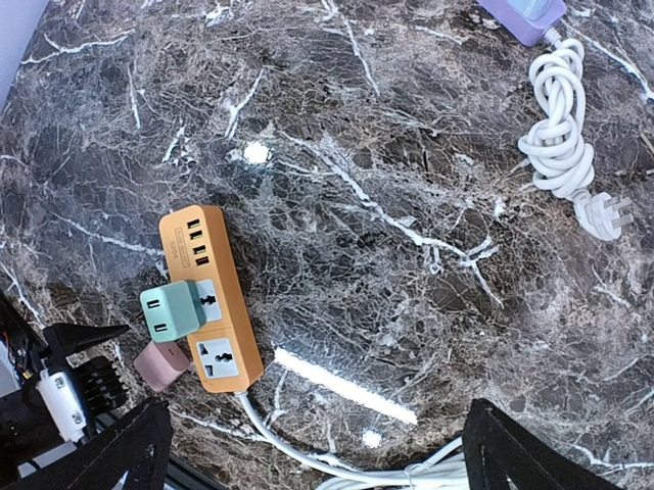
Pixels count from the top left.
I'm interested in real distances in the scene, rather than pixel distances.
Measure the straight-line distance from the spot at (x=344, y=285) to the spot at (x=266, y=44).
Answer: 22.7 centimeters
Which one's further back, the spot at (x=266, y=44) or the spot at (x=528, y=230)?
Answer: the spot at (x=266, y=44)
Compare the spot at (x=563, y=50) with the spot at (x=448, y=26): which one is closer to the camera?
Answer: the spot at (x=563, y=50)
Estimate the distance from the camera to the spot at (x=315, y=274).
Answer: 28.3 centimeters
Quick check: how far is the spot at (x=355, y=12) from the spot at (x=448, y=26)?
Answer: 8.3 centimeters
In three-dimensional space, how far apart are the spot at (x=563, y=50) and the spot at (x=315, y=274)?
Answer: 27.3 centimeters
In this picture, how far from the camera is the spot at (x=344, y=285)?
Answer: 27.8 centimeters
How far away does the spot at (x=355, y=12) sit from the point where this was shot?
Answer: 26.4 centimeters
